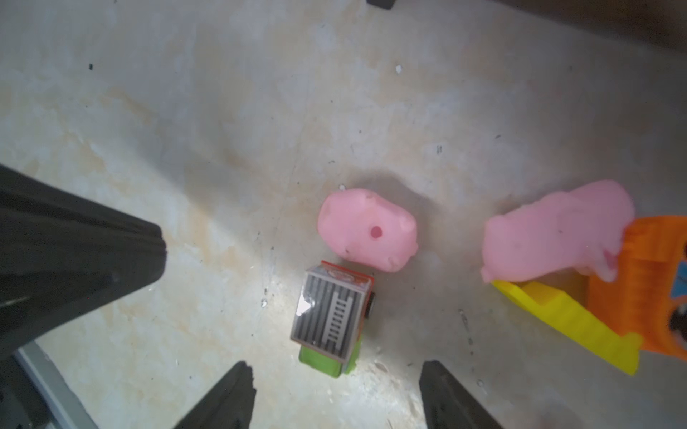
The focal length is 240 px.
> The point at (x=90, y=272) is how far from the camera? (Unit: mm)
71 mm.
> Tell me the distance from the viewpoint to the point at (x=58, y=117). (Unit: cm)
19.5 cm.
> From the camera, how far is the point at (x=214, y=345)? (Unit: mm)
154 mm.
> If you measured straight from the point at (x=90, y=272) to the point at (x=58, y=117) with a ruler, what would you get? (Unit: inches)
8.6 in.
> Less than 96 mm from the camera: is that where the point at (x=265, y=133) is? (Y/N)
N.
